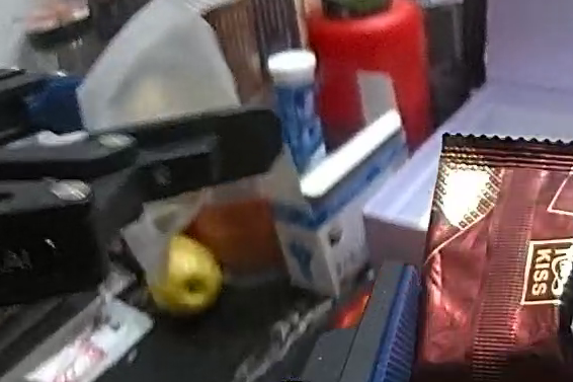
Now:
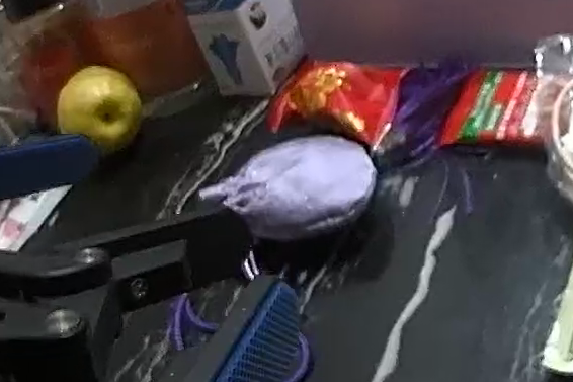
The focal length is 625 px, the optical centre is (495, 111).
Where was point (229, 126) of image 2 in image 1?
[295, 317]
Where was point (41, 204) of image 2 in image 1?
[121, 336]
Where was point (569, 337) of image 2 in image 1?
out of view
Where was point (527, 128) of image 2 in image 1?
out of view
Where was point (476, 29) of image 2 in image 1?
hidden
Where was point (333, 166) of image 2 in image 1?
out of view
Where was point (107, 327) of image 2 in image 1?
on the gripper
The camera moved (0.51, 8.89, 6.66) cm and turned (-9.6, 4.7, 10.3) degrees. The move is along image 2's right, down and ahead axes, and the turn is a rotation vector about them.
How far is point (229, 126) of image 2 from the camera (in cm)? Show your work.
Same point in image 1: (295, 317)
Lens distortion: too large to triangulate
Depth ≈ 33.0 cm
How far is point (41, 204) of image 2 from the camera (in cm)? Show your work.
Same point in image 1: (121, 336)
Lens distortion: too large to triangulate
Depth ≈ 29.4 cm
